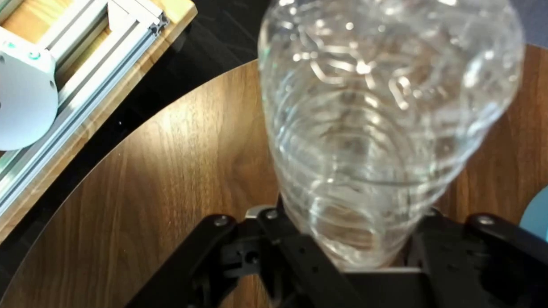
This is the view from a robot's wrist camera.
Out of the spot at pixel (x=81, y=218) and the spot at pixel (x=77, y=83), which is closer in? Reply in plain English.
That's the spot at pixel (x=81, y=218).

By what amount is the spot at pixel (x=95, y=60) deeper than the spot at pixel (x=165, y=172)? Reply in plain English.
I'd say 20.1 cm.

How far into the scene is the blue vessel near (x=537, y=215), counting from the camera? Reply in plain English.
I'd say 25.2 cm.

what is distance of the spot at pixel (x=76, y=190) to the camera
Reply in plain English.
Around 26.8 cm.

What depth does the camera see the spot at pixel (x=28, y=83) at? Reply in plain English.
42.9 cm from the camera.

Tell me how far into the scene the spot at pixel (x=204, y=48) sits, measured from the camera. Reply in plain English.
Roughly 128.5 cm.

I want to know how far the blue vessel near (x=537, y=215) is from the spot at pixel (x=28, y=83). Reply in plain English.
roughly 56.9 cm

